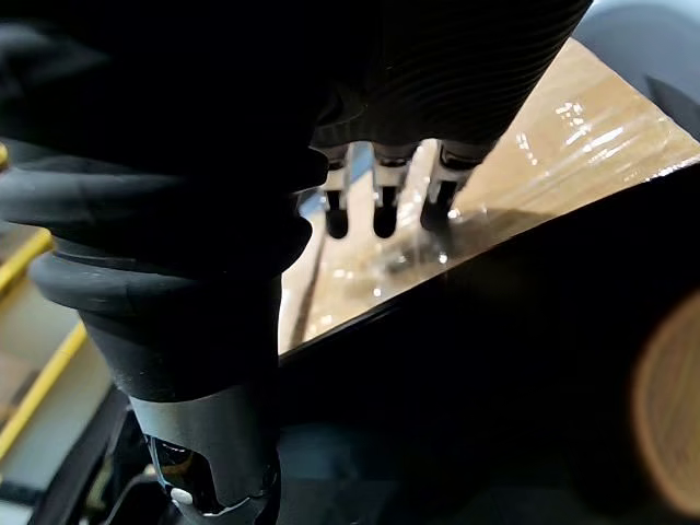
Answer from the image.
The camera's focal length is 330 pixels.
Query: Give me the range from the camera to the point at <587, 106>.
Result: I'd say 11.7 cm.
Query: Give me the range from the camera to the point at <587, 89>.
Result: I'd say 11.9 cm.
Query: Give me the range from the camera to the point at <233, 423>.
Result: I'd say 7.2 cm.
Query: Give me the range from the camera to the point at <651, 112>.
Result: I'd say 9.8 cm.
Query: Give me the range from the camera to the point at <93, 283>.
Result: I'd say 6.3 cm.
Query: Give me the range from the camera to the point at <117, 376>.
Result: I'd say 6.4 cm.
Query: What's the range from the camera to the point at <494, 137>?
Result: About 7.5 cm from the camera.
